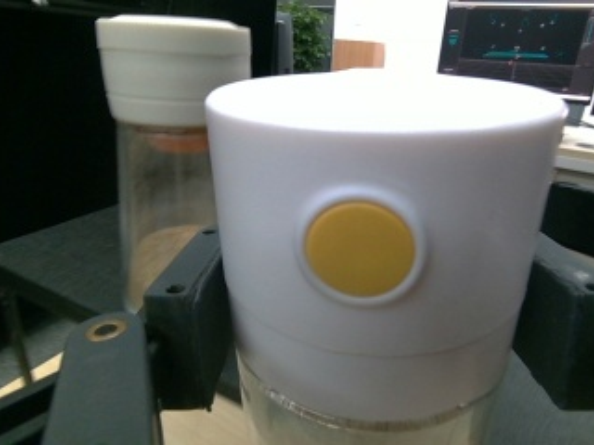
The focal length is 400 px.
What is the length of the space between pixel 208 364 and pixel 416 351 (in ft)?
0.131

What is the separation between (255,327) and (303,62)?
4.234 meters

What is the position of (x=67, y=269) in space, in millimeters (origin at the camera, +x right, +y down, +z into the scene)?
(-131, 27, 242)

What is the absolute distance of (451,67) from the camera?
5.395ft

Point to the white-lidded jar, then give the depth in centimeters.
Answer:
[372, 269], 6.0 centimeters

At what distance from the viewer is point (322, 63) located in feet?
13.171

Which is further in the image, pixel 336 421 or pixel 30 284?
pixel 30 284

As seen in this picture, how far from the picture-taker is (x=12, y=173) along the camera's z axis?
1.201 m

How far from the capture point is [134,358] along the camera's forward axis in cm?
6.4

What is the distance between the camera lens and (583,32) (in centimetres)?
137.5

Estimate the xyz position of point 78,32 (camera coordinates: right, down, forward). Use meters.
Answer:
(-0.634, -0.557, 1.226)

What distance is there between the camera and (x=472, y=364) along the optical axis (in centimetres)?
7.1

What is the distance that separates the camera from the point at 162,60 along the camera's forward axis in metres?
0.136

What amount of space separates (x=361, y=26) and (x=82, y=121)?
3306mm

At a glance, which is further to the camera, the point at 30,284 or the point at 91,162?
the point at 91,162

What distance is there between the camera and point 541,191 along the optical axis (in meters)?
0.064

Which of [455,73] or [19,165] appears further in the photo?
[455,73]
